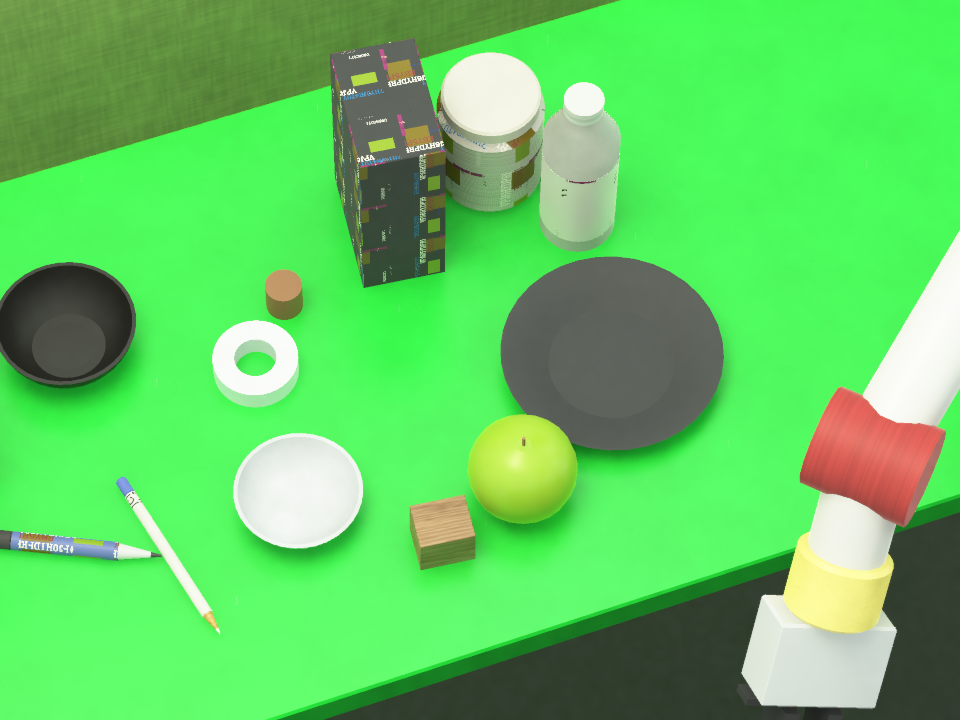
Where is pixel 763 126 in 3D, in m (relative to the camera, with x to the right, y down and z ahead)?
(0.223, -0.184, 2.985)

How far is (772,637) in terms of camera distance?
247.9cm

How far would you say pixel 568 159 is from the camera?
2.821 m

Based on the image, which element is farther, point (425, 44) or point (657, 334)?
point (425, 44)

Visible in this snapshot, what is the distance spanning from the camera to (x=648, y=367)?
287.1 cm

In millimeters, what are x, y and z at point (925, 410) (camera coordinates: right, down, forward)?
(286, 32, 2430)

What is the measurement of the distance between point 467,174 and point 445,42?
0.489 metres

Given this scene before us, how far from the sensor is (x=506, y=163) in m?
2.880

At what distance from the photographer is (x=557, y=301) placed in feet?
9.481

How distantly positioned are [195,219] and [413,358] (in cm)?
21.0

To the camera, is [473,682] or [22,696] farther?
[473,682]

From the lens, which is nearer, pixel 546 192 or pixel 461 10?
pixel 546 192

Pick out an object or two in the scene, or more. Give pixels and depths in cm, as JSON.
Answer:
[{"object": "marker", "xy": [70, 546], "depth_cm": 278.0}, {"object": "bowl", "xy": [66, 324], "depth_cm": 288.4}]

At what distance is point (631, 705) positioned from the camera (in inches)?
140.60

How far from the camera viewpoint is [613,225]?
9.629ft

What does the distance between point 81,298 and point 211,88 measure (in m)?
0.457

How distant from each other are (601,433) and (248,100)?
64.6 cm

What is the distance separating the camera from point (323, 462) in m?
2.818
